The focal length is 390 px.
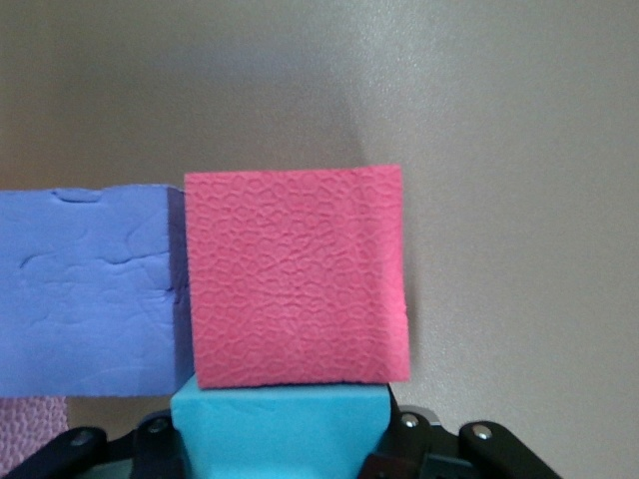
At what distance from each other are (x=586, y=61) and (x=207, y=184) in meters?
0.160

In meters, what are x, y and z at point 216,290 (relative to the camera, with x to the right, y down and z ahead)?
(-0.030, 0.014, 0.110)

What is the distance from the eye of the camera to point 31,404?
150 mm

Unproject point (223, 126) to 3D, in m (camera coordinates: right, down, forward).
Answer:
(-0.042, -0.048, 0.162)

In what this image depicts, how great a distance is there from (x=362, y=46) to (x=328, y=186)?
8.3 centimetres

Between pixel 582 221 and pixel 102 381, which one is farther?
pixel 582 221

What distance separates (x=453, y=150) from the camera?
0.160 meters

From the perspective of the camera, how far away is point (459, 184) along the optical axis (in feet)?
0.524

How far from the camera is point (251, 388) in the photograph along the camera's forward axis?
0.359 ft

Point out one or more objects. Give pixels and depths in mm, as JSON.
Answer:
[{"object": "red block", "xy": [298, 274], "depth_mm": 111}, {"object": "purple block", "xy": [84, 289], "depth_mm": 113}, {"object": "light blue block", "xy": [280, 430], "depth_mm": 99}]

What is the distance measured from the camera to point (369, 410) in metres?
0.100

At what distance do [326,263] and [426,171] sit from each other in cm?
7.4

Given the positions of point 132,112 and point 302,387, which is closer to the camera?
point 302,387

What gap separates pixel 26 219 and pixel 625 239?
21.6 centimetres

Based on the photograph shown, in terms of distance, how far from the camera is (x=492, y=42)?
15.8 centimetres

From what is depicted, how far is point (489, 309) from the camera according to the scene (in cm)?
16.0

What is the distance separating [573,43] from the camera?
0.158 meters
